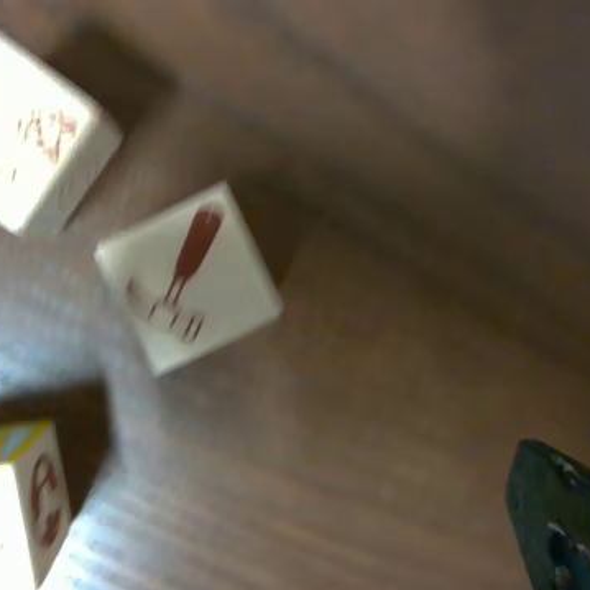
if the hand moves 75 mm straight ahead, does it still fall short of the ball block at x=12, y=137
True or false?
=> False.
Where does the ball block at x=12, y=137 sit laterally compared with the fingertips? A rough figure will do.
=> Left: 4 cm.
